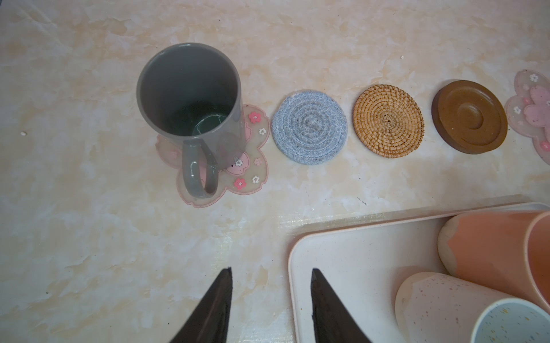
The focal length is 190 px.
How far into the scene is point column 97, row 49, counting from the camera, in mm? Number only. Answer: 282
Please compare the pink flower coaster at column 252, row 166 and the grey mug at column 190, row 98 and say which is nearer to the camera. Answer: grey mug
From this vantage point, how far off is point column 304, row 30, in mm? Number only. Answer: 313
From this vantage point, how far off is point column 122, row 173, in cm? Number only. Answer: 24.7
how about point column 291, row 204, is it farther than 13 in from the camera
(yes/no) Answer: No.
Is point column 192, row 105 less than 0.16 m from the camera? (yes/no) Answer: No.
